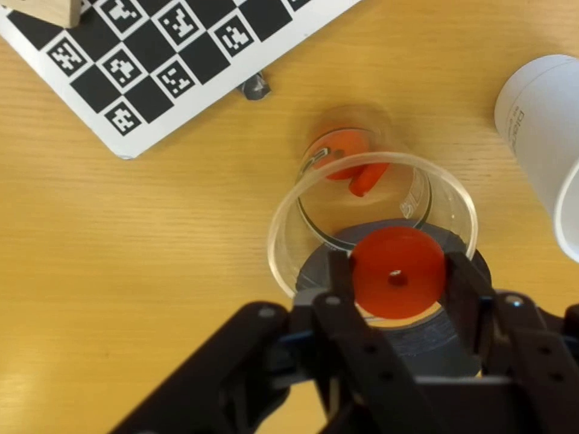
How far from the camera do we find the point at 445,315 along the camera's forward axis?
0.24 m

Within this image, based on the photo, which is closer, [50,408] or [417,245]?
[417,245]

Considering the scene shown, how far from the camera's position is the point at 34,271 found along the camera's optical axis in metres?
0.35

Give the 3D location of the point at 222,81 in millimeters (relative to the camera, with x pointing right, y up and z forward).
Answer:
(-36, 74, 243)

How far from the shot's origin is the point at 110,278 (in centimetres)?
35.2

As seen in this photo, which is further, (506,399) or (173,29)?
(173,29)

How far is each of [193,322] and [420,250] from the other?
0.884 ft

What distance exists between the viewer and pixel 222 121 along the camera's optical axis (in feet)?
0.91

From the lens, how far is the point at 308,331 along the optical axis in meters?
0.12

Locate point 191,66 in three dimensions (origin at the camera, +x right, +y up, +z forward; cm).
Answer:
(-5.2, 8.1, 24.0)

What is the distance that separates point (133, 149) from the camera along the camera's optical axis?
26.7 centimetres

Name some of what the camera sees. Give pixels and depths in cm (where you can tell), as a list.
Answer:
- orange token (397, 295): 16.3 cm
- colourless cup (284, 223)

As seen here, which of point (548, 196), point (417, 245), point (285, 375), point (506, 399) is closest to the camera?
point (506, 399)

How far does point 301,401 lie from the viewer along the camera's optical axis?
45.2cm

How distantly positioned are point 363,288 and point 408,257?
0.02m

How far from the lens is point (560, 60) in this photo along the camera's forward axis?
23.9cm

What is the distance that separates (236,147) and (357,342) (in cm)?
20.9

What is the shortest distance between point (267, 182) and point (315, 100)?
66 mm
